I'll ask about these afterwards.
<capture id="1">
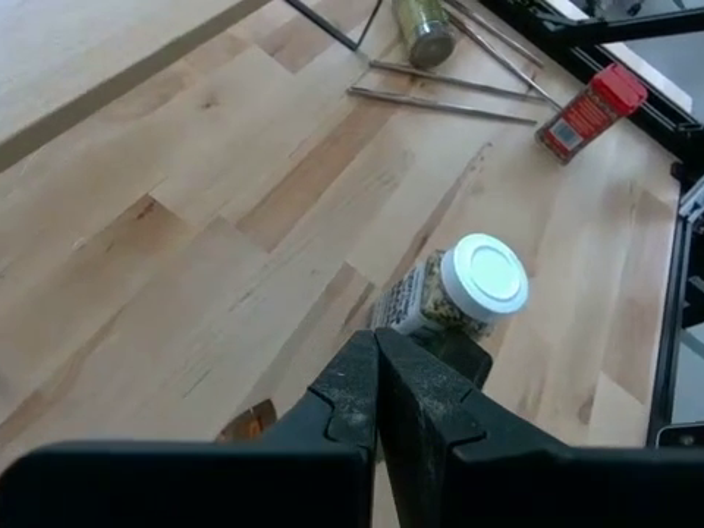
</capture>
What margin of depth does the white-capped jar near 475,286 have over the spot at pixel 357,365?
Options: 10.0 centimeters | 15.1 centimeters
15.1 centimeters
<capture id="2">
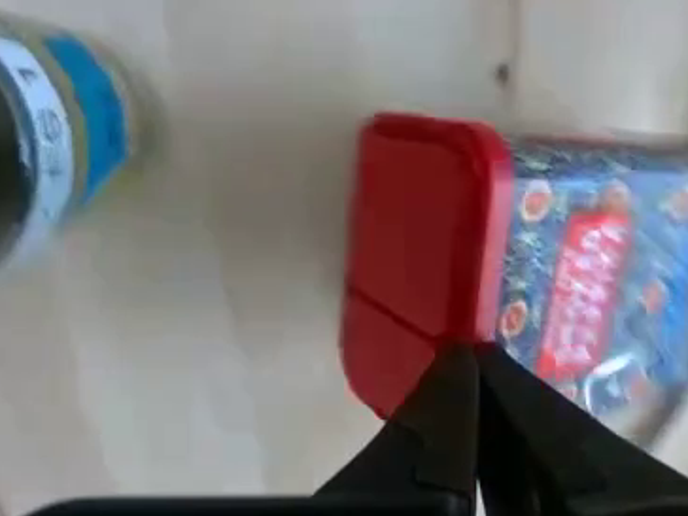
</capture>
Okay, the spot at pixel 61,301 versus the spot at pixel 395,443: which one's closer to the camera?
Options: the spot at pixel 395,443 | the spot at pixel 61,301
the spot at pixel 395,443
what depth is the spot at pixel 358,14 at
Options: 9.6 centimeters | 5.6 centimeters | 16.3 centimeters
16.3 centimeters
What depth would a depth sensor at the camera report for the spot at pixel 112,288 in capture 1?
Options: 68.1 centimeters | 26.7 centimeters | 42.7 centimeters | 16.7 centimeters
26.7 centimeters
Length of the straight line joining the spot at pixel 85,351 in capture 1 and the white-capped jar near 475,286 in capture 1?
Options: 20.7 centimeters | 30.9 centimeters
20.7 centimeters
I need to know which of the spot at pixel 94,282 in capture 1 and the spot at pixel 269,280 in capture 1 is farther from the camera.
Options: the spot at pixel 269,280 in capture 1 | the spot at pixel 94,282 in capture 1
the spot at pixel 269,280 in capture 1
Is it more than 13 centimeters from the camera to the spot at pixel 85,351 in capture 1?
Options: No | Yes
Yes
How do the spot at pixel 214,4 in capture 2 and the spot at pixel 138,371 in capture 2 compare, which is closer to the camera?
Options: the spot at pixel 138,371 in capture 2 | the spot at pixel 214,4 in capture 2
the spot at pixel 214,4 in capture 2
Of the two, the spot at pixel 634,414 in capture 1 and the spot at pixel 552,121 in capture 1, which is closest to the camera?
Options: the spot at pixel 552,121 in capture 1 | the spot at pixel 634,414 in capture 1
the spot at pixel 634,414 in capture 1
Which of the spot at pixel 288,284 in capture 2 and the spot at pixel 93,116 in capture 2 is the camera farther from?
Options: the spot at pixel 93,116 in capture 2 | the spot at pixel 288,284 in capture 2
the spot at pixel 288,284 in capture 2
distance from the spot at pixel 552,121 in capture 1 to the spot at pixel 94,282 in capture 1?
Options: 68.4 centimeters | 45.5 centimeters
45.5 centimeters
